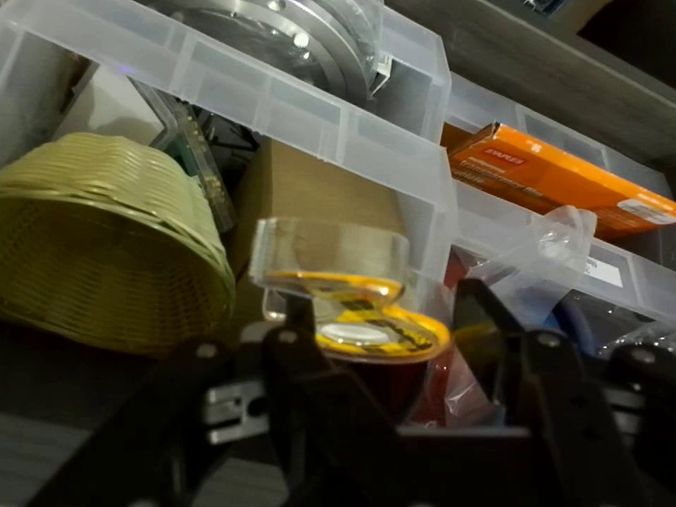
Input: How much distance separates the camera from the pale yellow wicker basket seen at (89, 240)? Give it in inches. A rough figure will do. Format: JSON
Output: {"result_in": 15}
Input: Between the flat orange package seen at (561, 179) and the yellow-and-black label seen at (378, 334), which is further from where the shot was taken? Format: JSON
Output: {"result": "flat orange package"}
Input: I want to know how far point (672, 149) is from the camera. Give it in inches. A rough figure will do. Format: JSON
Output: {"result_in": 21}
